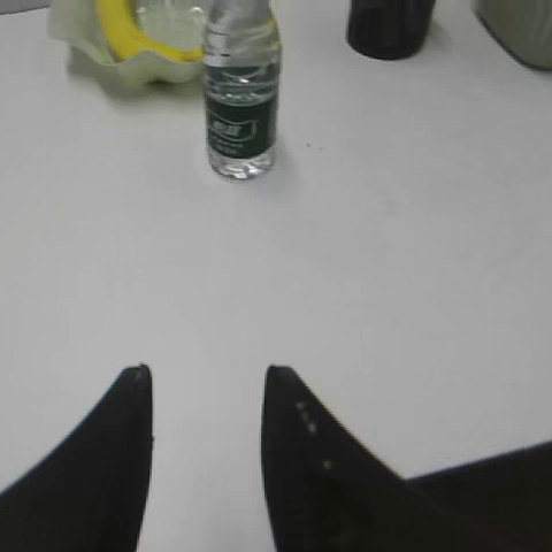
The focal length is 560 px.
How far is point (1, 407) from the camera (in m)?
0.36
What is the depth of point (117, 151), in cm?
50.0
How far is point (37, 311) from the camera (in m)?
0.40
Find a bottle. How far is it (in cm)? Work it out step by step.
Pixel: (240, 97)
Edge pixels: (202, 90), (278, 90)
Apparent size = 278 - 202 = 76 px
Physical size ≈ 5.5 cm
Depth = focal length · physical size / apparent size = 560 · 5.5 / 76 = 40.5 cm
